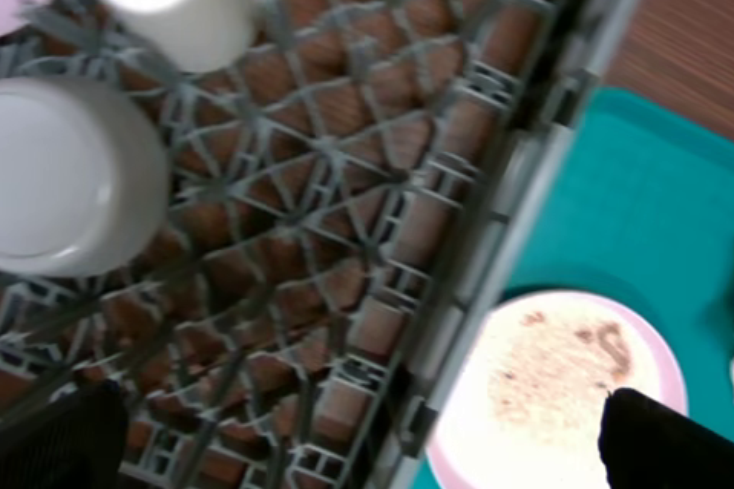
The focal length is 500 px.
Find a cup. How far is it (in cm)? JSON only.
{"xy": [172, 2], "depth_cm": 22.2}
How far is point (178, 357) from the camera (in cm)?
34.2
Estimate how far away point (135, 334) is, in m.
0.349
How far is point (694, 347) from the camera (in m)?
0.368
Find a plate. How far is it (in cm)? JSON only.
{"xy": [557, 400], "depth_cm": 35.9}
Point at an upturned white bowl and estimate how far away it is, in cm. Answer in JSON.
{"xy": [42, 175], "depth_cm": 24.3}
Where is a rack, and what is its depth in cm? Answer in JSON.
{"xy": [334, 186], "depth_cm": 33.4}
